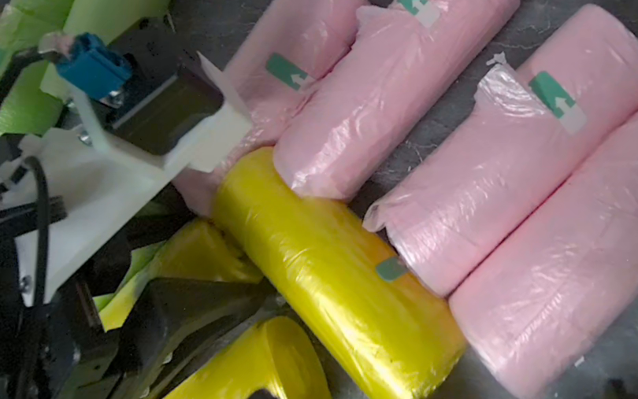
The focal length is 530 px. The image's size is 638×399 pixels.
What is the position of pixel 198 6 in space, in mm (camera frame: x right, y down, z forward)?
(-77, -120, 366)

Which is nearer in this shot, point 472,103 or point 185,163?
point 185,163

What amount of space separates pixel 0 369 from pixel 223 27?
0.688 feet

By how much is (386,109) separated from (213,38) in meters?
0.161

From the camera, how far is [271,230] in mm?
258

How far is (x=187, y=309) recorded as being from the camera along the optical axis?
235 mm

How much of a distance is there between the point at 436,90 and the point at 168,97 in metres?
0.114

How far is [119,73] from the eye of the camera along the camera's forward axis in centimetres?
18.8

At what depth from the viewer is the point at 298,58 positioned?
0.894ft

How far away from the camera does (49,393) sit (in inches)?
8.68

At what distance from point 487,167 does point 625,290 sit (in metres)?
0.070

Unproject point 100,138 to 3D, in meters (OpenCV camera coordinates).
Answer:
(-0.066, -0.020, 0.187)

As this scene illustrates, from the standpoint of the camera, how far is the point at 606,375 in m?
0.222

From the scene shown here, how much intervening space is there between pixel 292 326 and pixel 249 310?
2.5 centimetres

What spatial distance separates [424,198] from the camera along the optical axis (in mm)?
228

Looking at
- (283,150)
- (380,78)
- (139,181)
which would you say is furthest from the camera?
(283,150)

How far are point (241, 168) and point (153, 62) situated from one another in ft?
0.290

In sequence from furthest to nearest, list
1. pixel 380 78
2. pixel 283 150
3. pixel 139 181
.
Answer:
pixel 283 150, pixel 380 78, pixel 139 181

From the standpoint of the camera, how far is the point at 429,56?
0.233 metres

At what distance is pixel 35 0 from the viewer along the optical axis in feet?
1.216

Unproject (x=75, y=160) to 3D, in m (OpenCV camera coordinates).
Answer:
(-0.077, -0.014, 0.199)

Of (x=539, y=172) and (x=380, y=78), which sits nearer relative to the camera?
(x=539, y=172)
